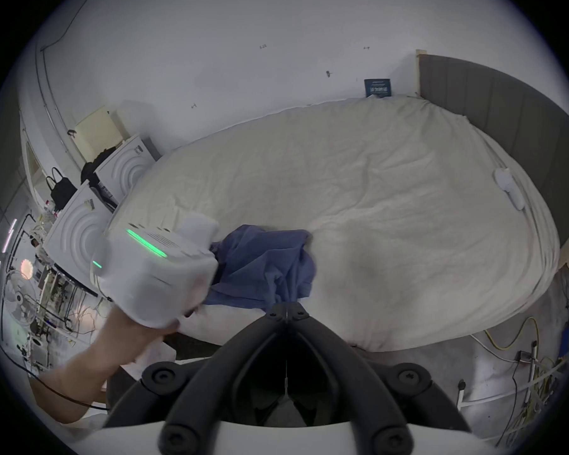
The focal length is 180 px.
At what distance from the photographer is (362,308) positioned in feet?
0.72

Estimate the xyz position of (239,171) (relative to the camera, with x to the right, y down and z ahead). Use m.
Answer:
(-0.143, -0.177, 0.543)

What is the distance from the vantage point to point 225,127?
1.18 m

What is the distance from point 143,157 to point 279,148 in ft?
4.65

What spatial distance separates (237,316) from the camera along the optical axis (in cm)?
27.2

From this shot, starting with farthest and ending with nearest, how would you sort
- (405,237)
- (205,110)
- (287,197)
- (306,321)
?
1. (205,110)
2. (287,197)
3. (405,237)
4. (306,321)

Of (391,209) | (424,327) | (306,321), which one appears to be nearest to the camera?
(306,321)

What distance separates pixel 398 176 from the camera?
1.128 ft

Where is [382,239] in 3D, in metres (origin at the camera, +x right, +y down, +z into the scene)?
(0.164, 0.020, 0.272)

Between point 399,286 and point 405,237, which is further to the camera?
point 405,237

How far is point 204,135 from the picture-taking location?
1.24 meters

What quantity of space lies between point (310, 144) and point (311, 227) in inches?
13.11

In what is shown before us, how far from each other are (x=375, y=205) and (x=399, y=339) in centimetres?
24.0

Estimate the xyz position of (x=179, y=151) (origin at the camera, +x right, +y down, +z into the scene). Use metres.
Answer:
(-0.766, -0.552, 1.084)

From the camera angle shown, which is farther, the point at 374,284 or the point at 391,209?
the point at 391,209

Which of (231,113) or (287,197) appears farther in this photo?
(231,113)

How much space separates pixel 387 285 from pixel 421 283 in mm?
56

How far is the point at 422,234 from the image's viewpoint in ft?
0.82

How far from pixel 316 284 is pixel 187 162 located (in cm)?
89.1

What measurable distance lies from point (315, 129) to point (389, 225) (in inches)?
19.27

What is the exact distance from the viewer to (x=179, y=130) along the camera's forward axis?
1212 millimetres

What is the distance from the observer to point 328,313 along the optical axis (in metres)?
0.23

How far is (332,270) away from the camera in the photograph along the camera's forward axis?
26.8 cm
